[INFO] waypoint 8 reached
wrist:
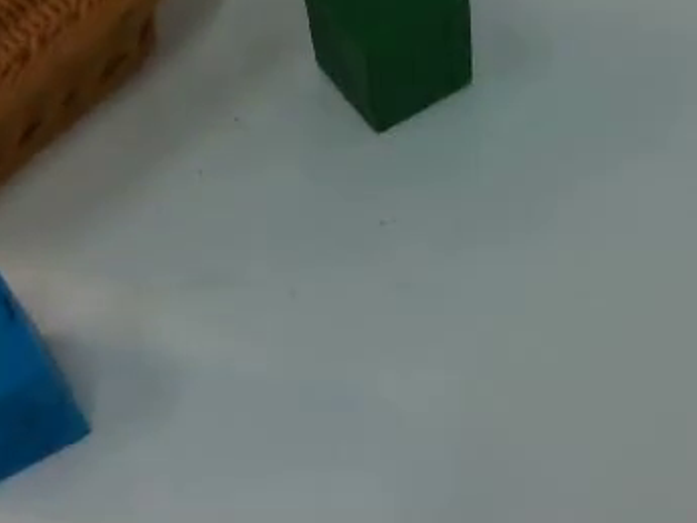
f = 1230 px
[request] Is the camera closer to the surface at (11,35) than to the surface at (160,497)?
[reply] no
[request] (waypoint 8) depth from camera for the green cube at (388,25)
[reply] 48 centimeters
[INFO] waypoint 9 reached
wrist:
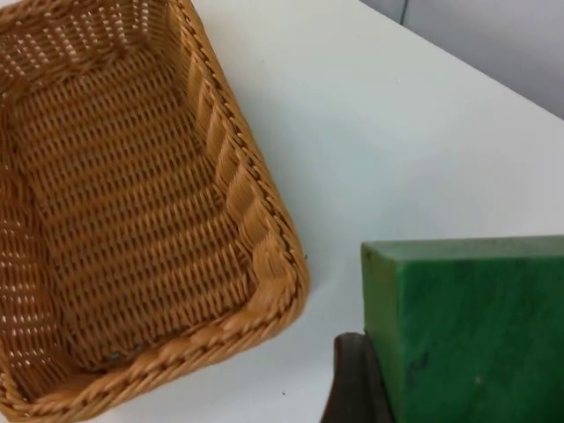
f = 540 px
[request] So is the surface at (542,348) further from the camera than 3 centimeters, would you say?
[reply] yes
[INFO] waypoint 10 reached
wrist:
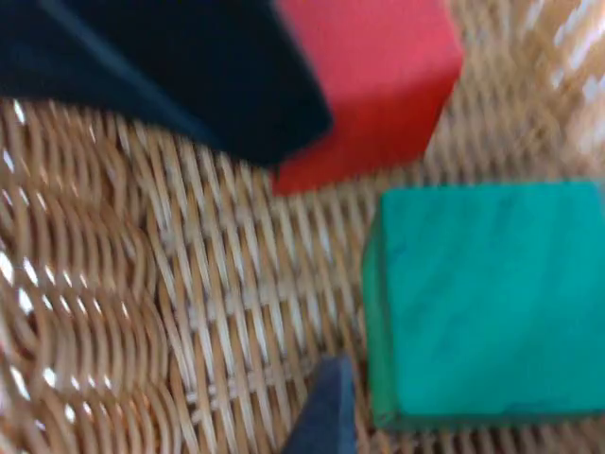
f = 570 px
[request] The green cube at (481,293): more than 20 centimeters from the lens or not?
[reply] no
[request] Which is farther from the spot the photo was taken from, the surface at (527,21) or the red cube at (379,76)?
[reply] the surface at (527,21)
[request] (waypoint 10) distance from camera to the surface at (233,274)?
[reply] 17 centimeters
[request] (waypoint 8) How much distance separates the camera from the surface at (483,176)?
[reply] 50 centimeters
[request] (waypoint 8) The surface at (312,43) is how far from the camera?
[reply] 54 centimeters
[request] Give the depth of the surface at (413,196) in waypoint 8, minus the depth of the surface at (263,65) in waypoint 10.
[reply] 40 centimeters
